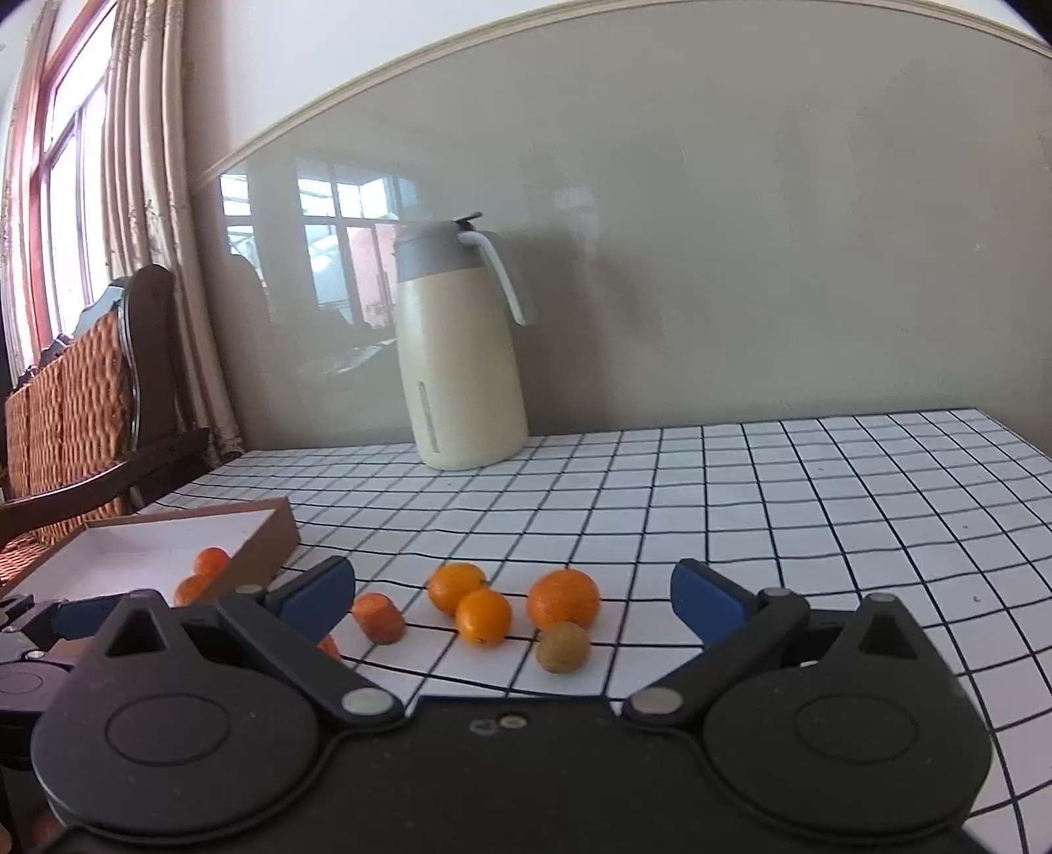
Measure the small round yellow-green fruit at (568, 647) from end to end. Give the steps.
Actual size ≈ 2.6 cm
Edges: (536, 647), (590, 647)
Size in pixels = 590 − 536 = 54 px
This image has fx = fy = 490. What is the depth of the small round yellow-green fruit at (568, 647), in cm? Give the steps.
Depth = focal length × actual size / size in pixels = 490 × 2.6 / 54 = 23.6 cm
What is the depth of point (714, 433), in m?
0.51
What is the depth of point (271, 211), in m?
0.68
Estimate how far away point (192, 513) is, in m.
0.42
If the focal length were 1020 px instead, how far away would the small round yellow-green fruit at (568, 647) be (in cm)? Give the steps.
Depth = focal length × actual size / size in pixels = 1020 × 2.6 / 54 = 49.1 cm
